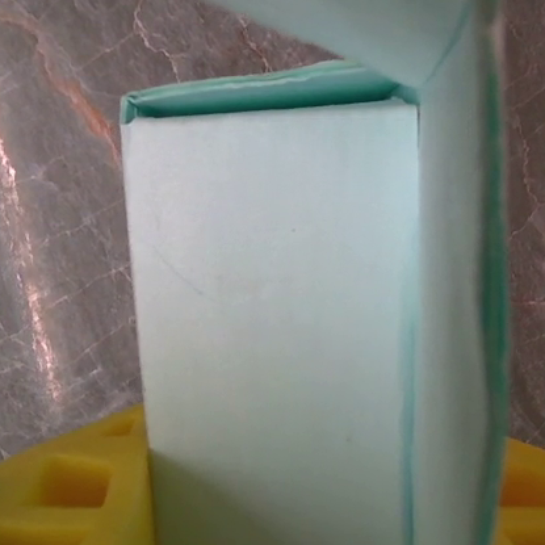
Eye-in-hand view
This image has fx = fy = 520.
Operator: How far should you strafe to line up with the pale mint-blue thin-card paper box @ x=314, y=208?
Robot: Right: 0.2 centimetres
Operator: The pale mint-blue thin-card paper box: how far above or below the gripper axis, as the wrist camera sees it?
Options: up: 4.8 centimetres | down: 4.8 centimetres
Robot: up: 4.8 centimetres
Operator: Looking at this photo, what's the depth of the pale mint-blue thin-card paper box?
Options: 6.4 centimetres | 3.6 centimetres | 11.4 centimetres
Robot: 6.4 centimetres
